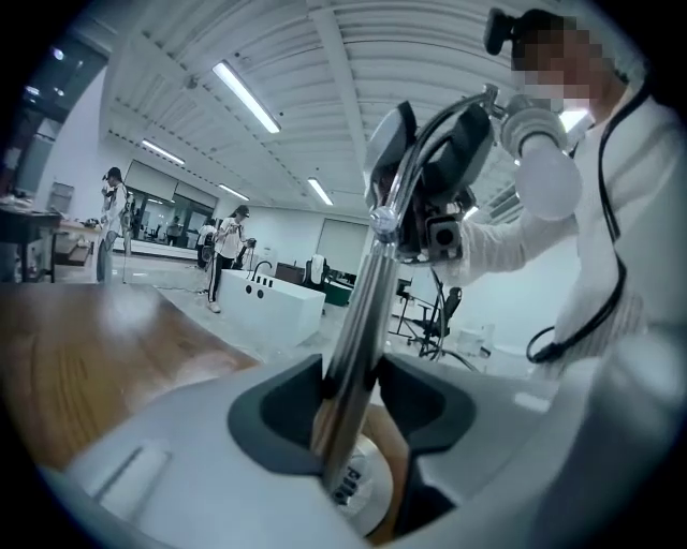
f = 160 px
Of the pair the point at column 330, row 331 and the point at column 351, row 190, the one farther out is the point at column 351, row 190.
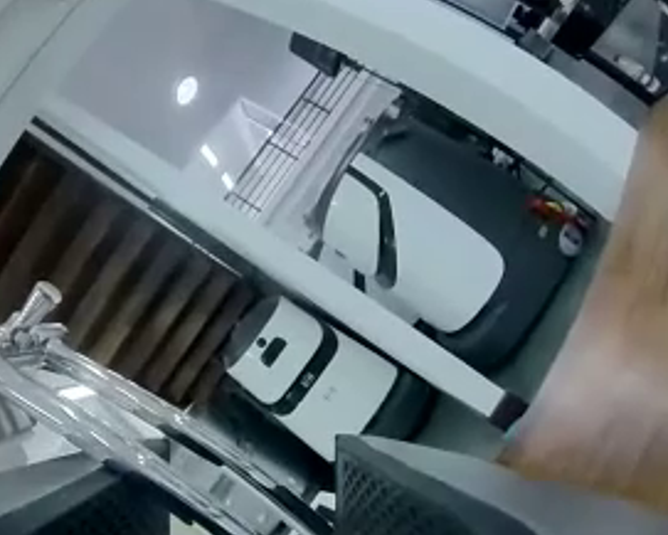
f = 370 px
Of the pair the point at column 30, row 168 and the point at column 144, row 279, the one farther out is the point at column 144, row 279.
